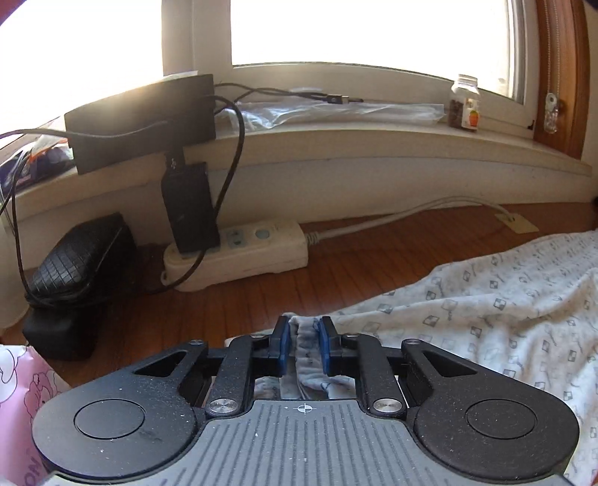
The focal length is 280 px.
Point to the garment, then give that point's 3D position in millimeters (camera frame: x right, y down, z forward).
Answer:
(486, 310), at (130, 39, 170)

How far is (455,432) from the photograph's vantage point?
0.051 metres

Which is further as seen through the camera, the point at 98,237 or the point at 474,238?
the point at 474,238

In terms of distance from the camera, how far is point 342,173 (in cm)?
28.6

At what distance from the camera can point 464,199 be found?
1.165 ft

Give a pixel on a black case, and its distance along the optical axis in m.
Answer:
(79, 258), 0.169 m

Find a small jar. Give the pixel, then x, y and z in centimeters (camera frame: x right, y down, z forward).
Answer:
[464, 103], at (22.5, -21.8, 30.8)

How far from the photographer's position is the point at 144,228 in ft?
0.851

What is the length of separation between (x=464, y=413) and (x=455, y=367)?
2.3 centimetres

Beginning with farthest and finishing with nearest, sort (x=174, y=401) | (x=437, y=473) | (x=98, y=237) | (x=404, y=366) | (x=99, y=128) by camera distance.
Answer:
(x=98, y=237) → (x=99, y=128) → (x=404, y=366) → (x=174, y=401) → (x=437, y=473)

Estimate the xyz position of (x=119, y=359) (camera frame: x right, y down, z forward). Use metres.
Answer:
(-0.135, 0.074, 0.160)

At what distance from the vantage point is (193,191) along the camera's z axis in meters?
0.197

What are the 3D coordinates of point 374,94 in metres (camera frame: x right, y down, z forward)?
(0.097, -0.230, 0.344)

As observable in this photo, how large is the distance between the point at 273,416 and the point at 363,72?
406 mm

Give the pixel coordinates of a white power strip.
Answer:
(239,254)

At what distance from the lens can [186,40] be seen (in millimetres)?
249

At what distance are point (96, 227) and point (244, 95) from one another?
222mm

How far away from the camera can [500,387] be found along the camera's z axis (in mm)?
62

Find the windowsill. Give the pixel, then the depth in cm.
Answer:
[374,138], 24.6 cm

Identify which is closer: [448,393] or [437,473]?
[437,473]

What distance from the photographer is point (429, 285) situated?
0.676ft

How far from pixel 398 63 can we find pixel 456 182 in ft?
0.688

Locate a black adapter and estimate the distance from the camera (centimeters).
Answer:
(189, 206), 20.0 centimeters
